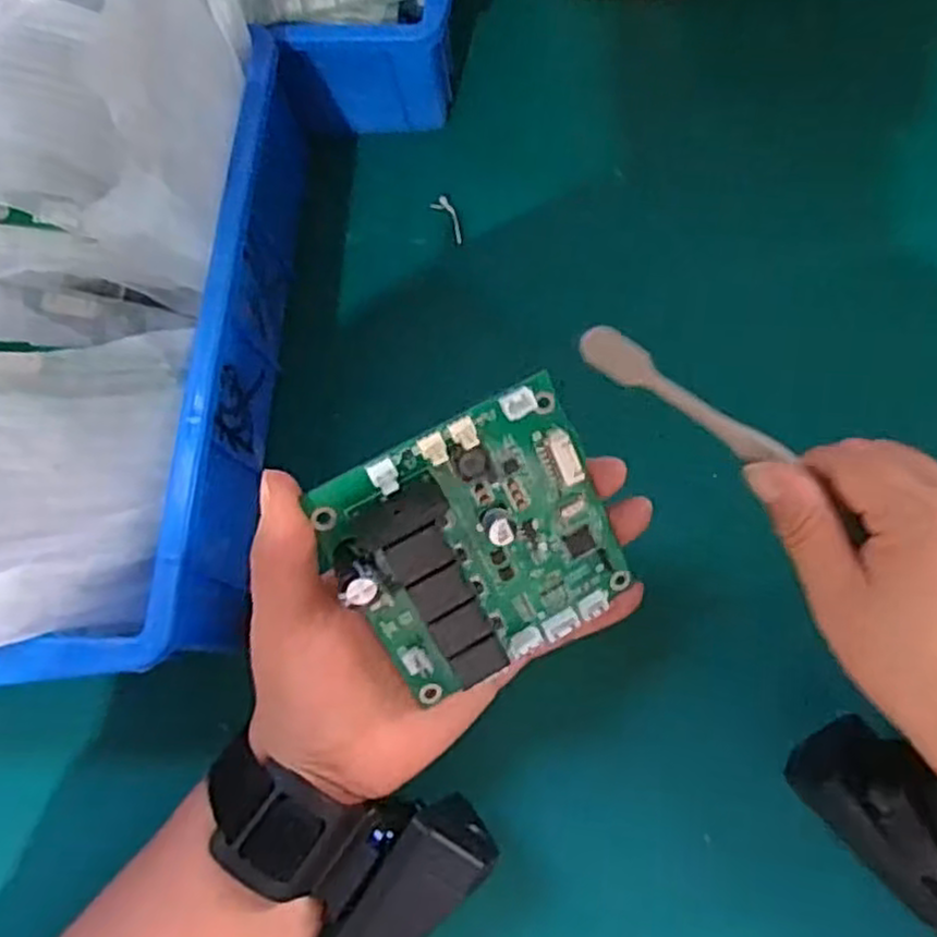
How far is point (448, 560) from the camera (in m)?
0.245
